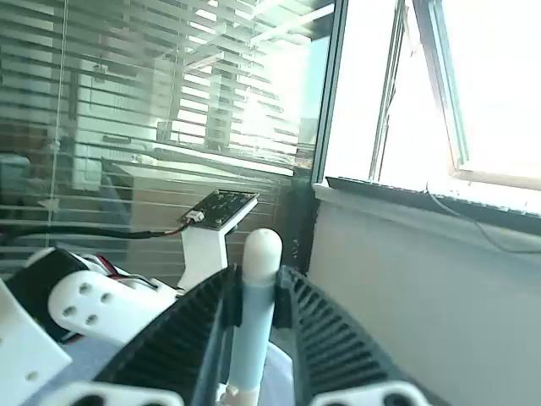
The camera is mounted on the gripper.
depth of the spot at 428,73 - 1.017 meters
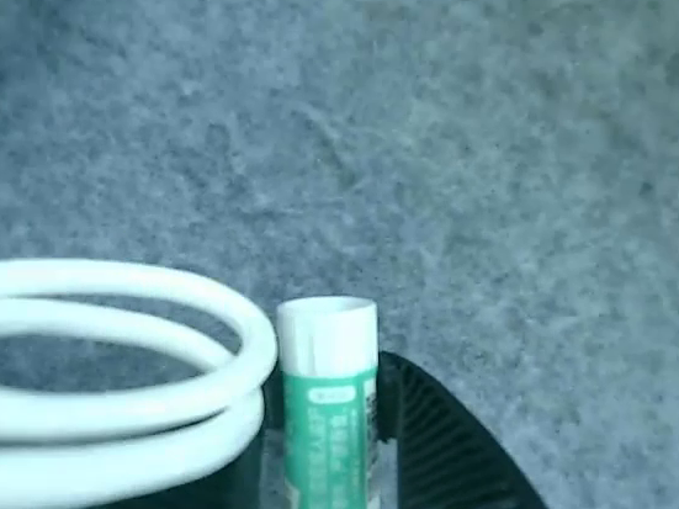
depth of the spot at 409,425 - 0.102 meters
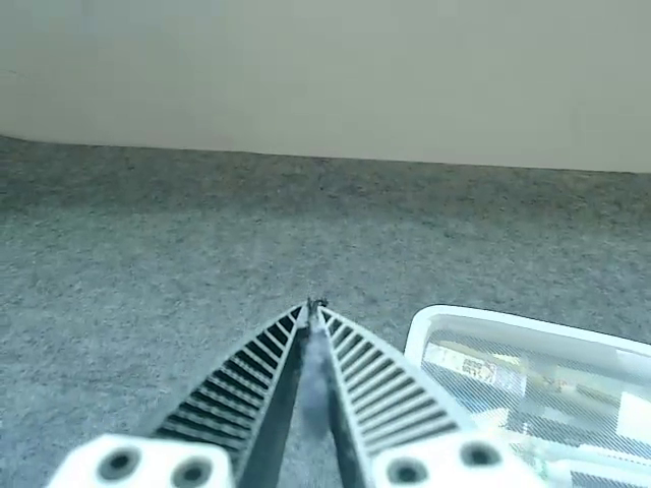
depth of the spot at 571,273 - 0.369 meters
